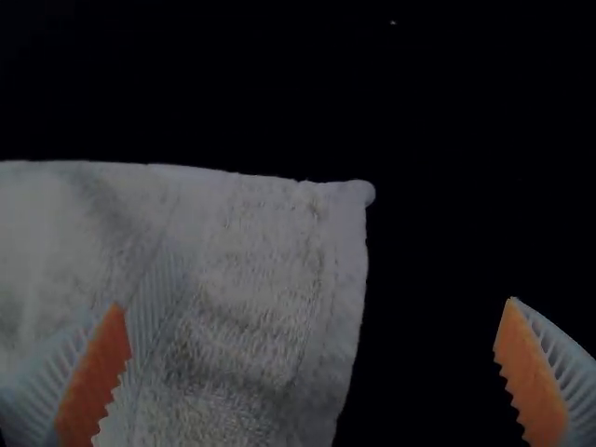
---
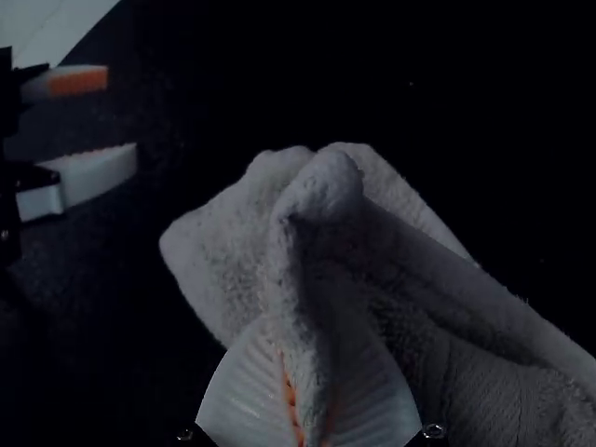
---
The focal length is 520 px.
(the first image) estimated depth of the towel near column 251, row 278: 18.7 cm
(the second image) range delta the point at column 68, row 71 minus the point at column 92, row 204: -4.5 cm
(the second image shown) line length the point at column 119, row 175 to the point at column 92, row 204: 11.7 cm
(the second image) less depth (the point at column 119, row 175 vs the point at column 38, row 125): the point at column 119, row 175
